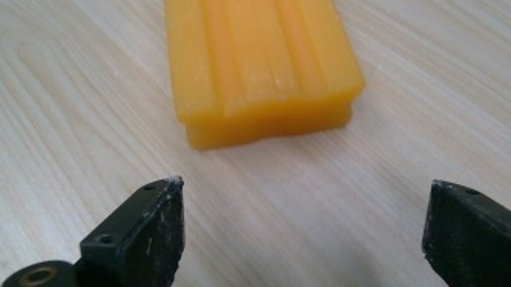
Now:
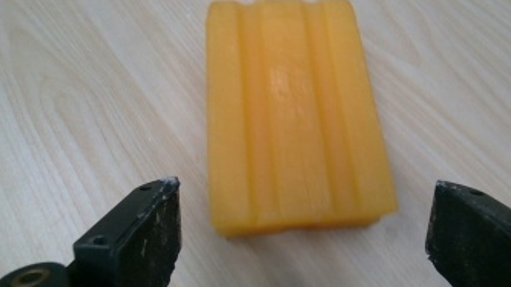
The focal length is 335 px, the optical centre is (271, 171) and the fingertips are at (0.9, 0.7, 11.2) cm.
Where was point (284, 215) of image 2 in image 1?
[251, 100]
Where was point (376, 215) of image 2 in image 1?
[345, 98]
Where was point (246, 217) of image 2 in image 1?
[212, 104]
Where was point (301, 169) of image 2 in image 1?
[263, 58]
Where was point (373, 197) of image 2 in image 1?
[338, 75]
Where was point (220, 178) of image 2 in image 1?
[182, 74]
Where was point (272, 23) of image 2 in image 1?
out of view
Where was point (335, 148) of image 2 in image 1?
[296, 40]
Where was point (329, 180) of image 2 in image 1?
[292, 66]
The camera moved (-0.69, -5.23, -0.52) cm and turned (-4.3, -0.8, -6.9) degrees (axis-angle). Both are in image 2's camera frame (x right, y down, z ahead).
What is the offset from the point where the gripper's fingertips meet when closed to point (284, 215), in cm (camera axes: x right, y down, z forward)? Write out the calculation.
Match in image 1: (251, 100)
Lens distortion: small
Without the rotation = (251, 100) rotated by (4.3, 0.8, 6.9) degrees = (266, 72)
Shift in y = 72 - 215 = -143 px
Pixels from centre = 72 - 171 = -99 px
Depth = (focal length * move down - pixels from centre * move ahead) / shift = (335 * (-5.23) - (-99) * (-0.52)) / (-143) = (-1752.05 - 51.48) / (-143) = -1803.53 / (-143) = 12.6 cm
Right of the camera = (x - centre x) * depth / focal length = (284 - 271) * 12.6 / 335 = 0.5 cm
Down from the camera = (y - centre y) * depth / focal length = (215 - 171) * 12.6 / 335 = 1.7 cm
Offset = (right, down, depth) - fingertips = (0.5, 1.7, 12.6) - (0.9, 0.7, 11.2) = (-0.4, 1.0, 1.4) cm
Between the fingers? maybe
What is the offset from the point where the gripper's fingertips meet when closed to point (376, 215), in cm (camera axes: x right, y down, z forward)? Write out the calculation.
Match in image 1: (345, 98)
Lens distortion: small
Without the rotation = (345, 98) rotated by (4.3, 0.8, 6.9) degrees = (361, 81)
Shift in y = 81 - 215 = -134 px
Pixels from centre = 81 - 171 = -90 px
Depth = (focal length * move down - pixels from centre * move ahead) / shift = (335 * (-5.23) - (-90) * (-0.52)) / (-134) = (-1752.05 - 46.8) / (-134) = -1798.85 / (-134) = 13.4 cm
Right of the camera = (x - centre x) * depth / focal length = (376 - 271) * 13.4 / 335 = 4.2 cm
Down from the camera = (y - centre y) * depth / focal length = (215 - 171) * 13.4 / 335 = 1.8 cm
Offset = (right, down, depth) - fingertips = (4.2, 1.8, 13.4) - (0.9, 0.7, 11.2) = (3.3, 1.1, 2.2) cm
Between the fingers? no
